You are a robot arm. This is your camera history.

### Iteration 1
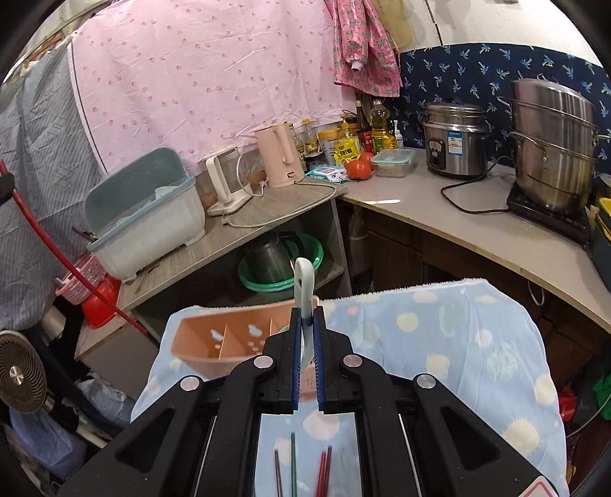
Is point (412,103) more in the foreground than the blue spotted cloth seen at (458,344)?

no


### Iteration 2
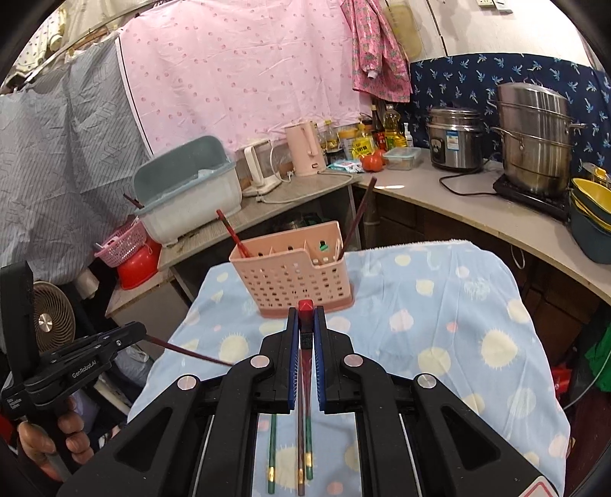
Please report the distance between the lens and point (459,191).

63.8 cm

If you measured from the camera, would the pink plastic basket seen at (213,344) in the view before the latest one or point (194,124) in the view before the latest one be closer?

the pink plastic basket seen at (213,344) in the view before the latest one

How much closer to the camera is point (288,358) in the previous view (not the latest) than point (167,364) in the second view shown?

31.3 cm

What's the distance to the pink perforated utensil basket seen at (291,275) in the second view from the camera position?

38.6 cm

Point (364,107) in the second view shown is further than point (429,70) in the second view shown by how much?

33.8 cm

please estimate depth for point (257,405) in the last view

6.1 cm

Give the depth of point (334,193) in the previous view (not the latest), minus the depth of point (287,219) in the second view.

-28.0 cm

